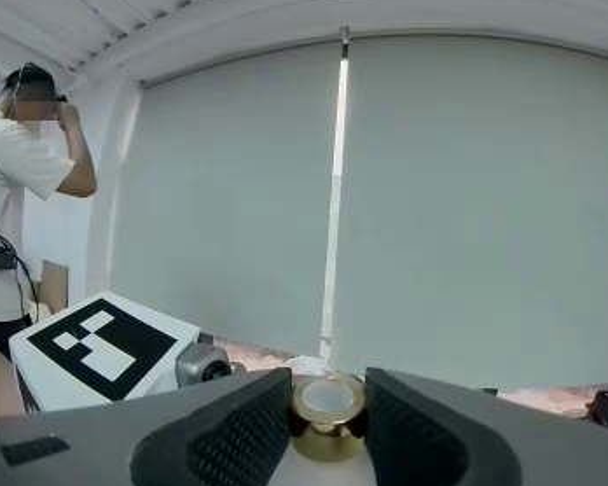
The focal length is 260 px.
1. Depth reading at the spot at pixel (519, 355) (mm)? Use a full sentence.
The distance from the camera to the spot at pixel (519, 355) is 1018 mm.
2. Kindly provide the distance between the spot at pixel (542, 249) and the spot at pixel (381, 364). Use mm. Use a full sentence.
The Euclidean distance from the spot at pixel (542, 249) to the spot at pixel (381, 364) measures 1012 mm.
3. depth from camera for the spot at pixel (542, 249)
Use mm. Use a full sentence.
The spot at pixel (542, 249) sits 1020 mm from the camera.
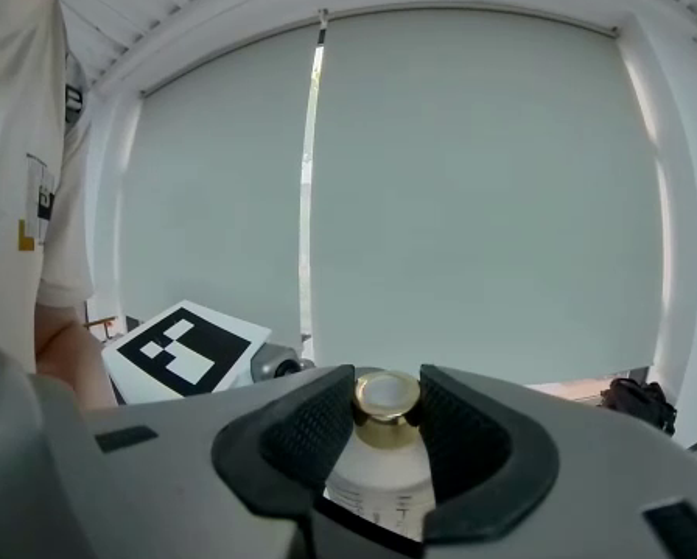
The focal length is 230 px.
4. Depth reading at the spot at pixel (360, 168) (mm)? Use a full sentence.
The distance from the camera to the spot at pixel (360, 168) is 997 mm.
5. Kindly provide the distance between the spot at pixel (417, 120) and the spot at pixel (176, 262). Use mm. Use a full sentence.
The Euclidean distance from the spot at pixel (417, 120) to the spot at pixel (176, 262) measures 1636 mm.
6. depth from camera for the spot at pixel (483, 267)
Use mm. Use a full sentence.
The spot at pixel (483, 267) sits 886 mm from the camera.
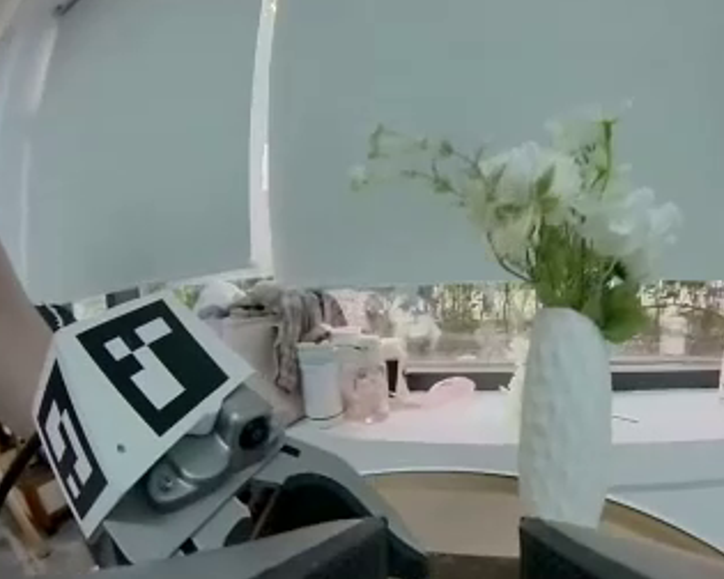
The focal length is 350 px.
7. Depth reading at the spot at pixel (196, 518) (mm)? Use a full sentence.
The distance from the camera to the spot at pixel (196, 518) is 135 mm.
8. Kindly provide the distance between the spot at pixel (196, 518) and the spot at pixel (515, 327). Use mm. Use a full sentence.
The Euclidean distance from the spot at pixel (196, 518) to the spot at pixel (515, 327) measures 1001 mm.
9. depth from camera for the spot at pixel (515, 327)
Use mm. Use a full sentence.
The spot at pixel (515, 327) sits 977 mm from the camera.
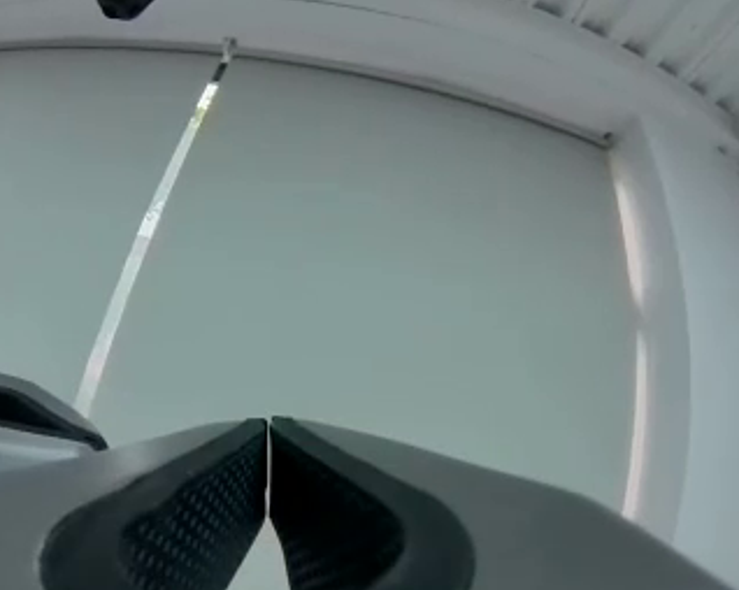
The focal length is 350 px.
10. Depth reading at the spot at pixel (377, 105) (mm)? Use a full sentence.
The distance from the camera to the spot at pixel (377, 105) is 1368 mm.
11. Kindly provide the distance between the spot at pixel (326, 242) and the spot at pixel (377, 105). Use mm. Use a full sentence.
The Euclidean distance from the spot at pixel (326, 242) to the spot at pixel (377, 105) measures 680 mm.
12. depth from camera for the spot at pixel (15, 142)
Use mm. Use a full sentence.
The spot at pixel (15, 142) sits 936 mm from the camera.
